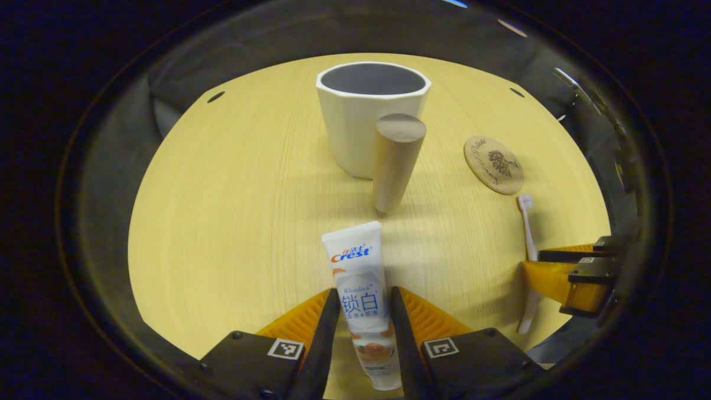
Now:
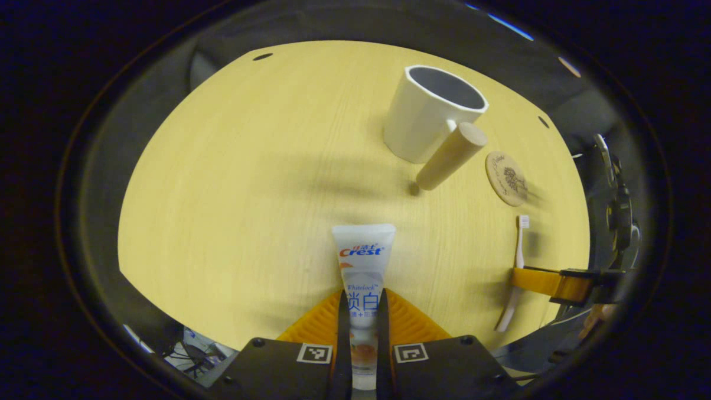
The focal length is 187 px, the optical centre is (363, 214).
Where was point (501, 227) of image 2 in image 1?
[500, 222]
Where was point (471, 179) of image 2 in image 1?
[450, 177]
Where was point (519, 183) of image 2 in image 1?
[510, 165]
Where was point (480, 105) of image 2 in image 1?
[420, 87]
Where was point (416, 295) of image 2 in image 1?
hidden
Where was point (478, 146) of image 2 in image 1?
[413, 143]
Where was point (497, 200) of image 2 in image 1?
[488, 192]
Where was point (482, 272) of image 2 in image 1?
[488, 282]
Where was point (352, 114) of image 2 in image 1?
[300, 140]
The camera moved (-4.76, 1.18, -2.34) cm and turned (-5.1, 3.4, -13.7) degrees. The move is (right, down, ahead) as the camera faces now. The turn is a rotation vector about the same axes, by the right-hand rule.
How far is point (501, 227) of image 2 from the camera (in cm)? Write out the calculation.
In image 1: (500, 222)
Lens distortion: too large to triangulate
Depth by eye ≈ 20.9 cm
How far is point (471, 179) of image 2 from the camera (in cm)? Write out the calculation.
In image 1: (450, 177)
Lens distortion: too large to triangulate
Depth by eye ≈ 22.1 cm
